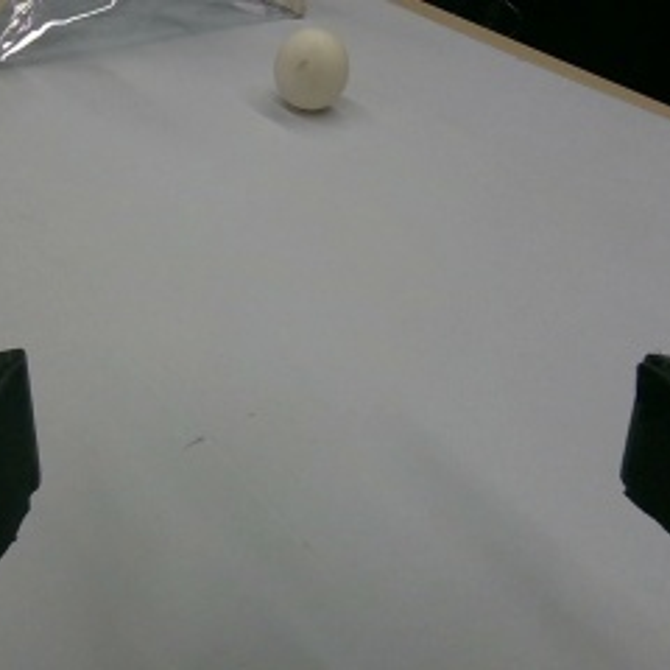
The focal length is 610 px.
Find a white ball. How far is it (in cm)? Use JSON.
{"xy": [311, 60], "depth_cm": 30.1}
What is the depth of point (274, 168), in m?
0.281
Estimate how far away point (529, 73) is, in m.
0.408
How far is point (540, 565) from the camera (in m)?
0.157
